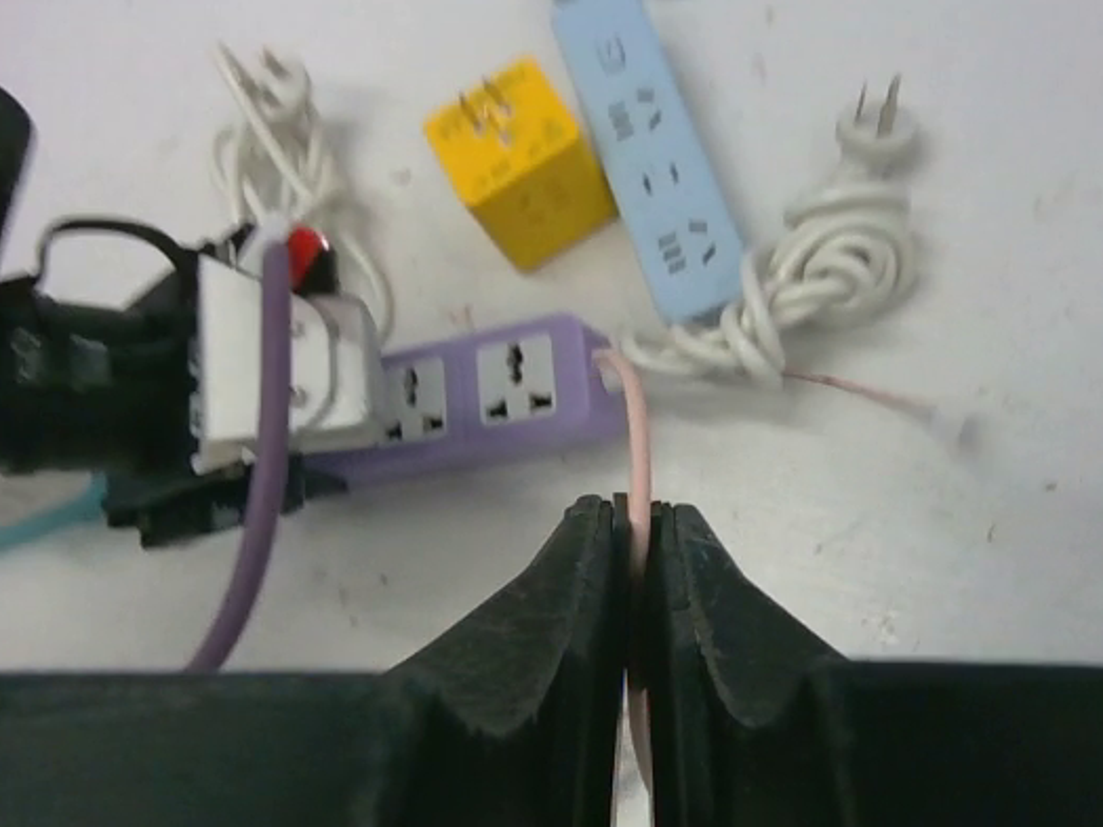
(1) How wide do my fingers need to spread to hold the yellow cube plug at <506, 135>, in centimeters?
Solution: roughly 5.8 cm
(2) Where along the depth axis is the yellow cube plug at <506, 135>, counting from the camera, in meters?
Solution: The yellow cube plug at <506, 135> sits about 0.396 m away.
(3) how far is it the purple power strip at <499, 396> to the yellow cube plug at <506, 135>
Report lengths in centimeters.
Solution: The distance is about 11.4 cm.
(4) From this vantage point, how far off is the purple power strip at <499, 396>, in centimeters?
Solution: That's 38.6 cm.
